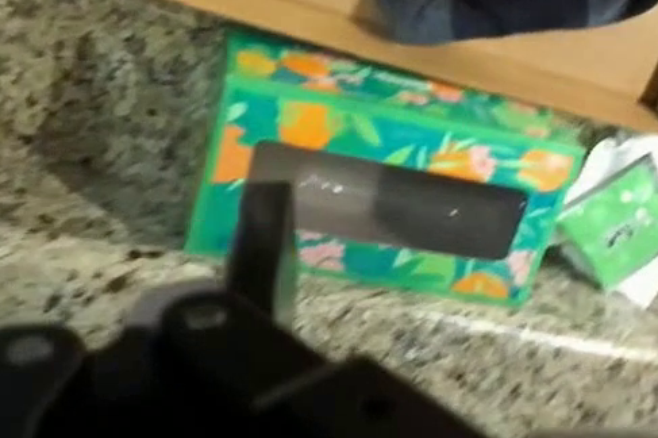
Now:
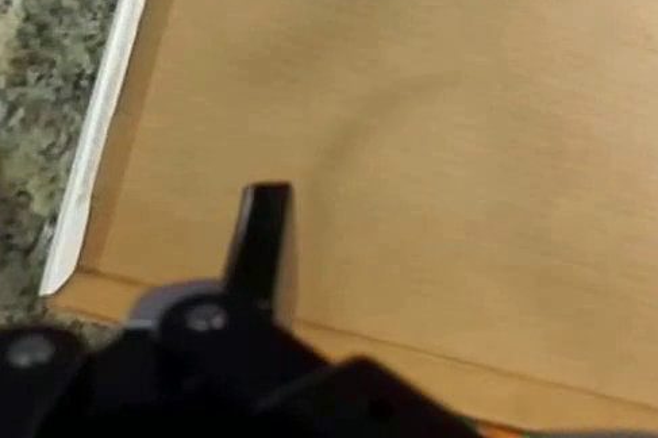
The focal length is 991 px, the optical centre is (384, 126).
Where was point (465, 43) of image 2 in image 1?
out of view
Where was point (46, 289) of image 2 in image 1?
out of view
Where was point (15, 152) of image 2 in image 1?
out of view
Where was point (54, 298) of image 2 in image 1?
out of view
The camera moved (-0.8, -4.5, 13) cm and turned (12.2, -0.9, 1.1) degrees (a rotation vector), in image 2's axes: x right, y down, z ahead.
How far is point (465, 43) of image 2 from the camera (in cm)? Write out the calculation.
Same point in image 1: out of view, so can't triangulate
Depth by eye ≈ 48.5 cm
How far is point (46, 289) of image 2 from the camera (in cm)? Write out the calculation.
Same point in image 1: out of view, so can't triangulate
Depth by eye ≈ 46.2 cm
